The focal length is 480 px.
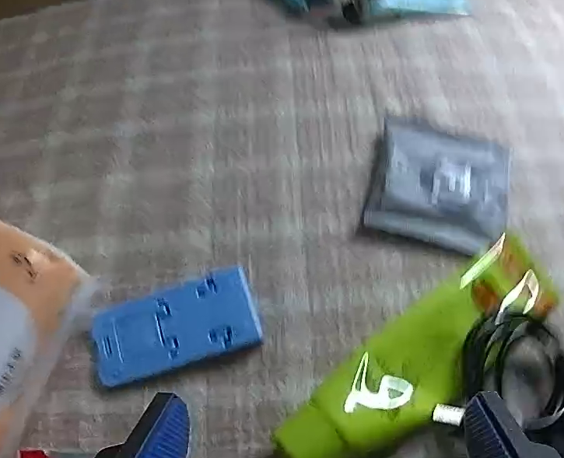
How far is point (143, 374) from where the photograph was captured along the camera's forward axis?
177mm

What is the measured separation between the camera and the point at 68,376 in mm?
179

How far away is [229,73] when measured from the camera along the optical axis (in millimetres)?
262

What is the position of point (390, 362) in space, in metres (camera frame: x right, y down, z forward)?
(0.041, 0.051, 0.174)

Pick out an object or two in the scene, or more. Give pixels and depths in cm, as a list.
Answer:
- blue plastic plate (176, 328): 18.5 cm
- checked carpet (196, 149): 23.4 cm
- green tube (398, 367): 17.3 cm
- grey sachet (437, 196): 21.9 cm

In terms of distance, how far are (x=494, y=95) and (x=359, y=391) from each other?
19.2 cm

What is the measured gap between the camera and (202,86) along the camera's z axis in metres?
0.26

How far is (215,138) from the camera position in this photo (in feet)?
0.78

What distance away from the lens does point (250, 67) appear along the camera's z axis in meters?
0.26

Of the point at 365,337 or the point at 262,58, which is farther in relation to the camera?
the point at 262,58

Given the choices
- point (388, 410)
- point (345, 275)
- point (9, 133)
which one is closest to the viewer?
point (388, 410)

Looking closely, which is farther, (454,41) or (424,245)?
(454,41)

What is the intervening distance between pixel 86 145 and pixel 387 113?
0.526ft

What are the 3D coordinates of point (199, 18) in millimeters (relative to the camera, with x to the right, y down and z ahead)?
(-56, -138, 290)

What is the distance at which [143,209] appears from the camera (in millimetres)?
217

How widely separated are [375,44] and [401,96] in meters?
0.05

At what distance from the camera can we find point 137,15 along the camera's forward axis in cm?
29.6

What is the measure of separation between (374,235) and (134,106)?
0.15 metres
